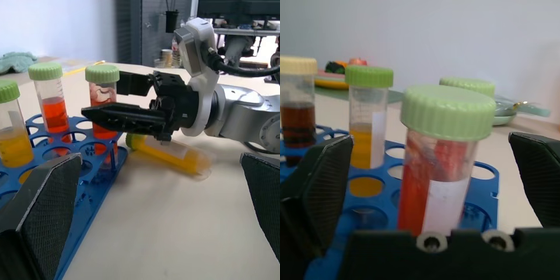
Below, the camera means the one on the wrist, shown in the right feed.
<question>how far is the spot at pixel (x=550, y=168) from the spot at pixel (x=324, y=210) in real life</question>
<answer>roughly 72 mm</answer>
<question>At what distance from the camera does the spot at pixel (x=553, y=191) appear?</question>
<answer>Close to 73 mm.</answer>
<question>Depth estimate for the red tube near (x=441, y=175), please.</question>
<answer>Close to 79 mm.</answer>
